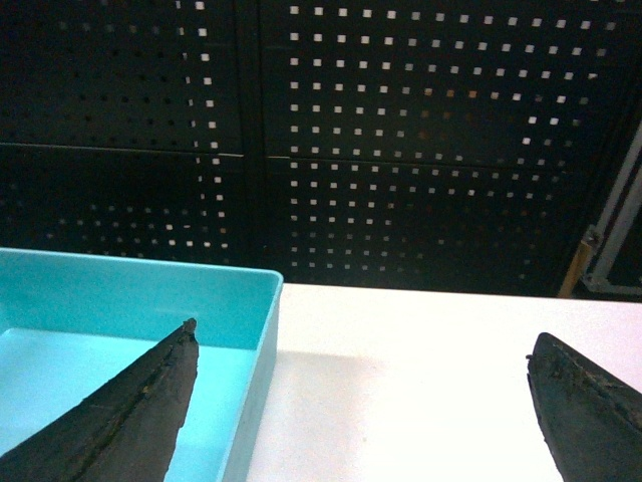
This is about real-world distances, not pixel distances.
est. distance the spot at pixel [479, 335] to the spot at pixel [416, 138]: 38.9 centimeters.
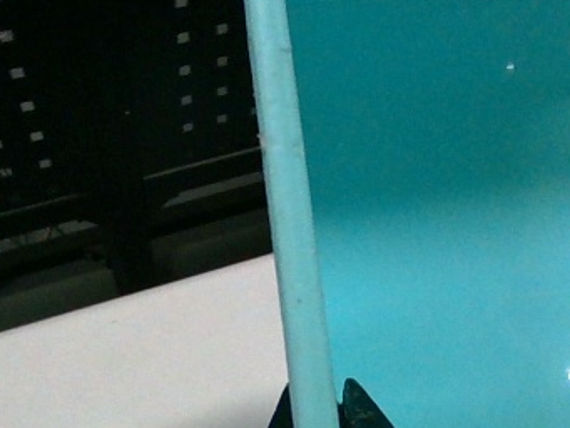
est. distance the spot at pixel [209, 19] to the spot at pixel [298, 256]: 59.8 centimeters.
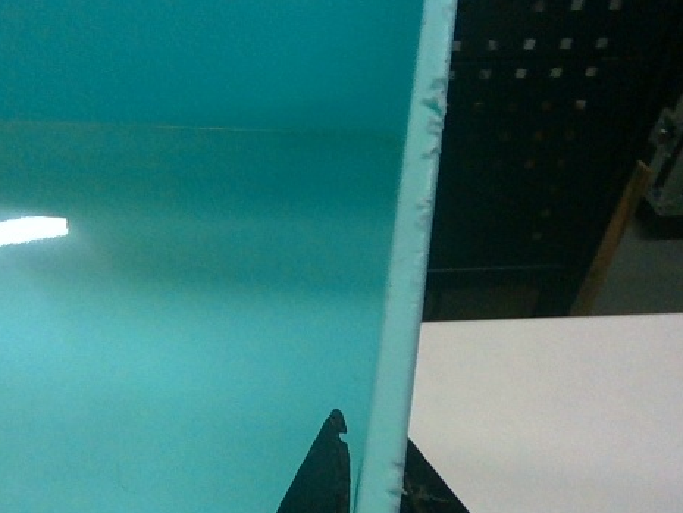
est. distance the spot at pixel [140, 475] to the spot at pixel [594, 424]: 33.9 centimeters.
